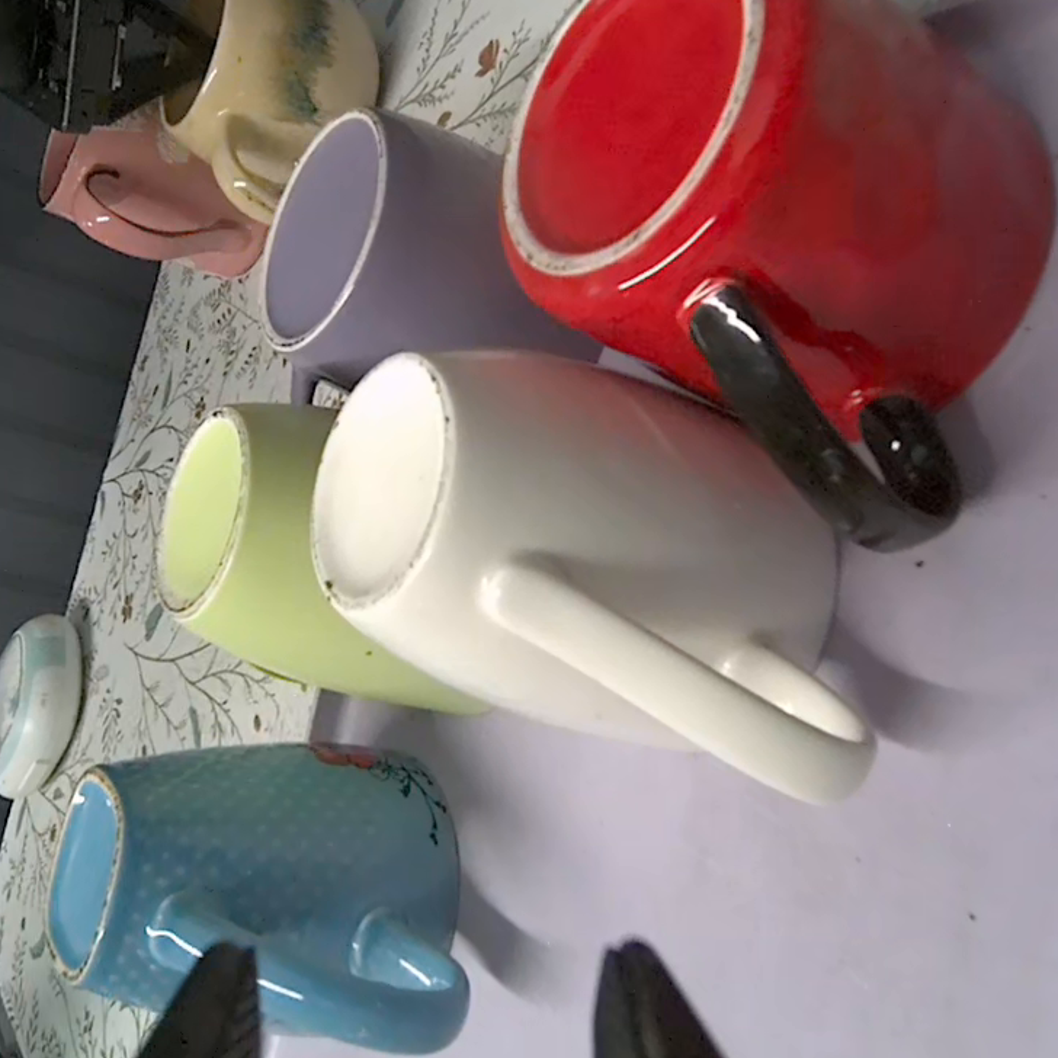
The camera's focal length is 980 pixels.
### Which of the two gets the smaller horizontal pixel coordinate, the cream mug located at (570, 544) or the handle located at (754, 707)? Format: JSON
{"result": "the cream mug"}

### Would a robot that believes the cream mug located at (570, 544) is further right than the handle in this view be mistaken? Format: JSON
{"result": "yes"}

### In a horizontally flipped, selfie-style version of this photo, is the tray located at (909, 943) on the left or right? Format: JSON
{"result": "left"}

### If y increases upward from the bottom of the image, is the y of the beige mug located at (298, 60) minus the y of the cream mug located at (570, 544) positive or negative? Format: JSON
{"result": "positive"}

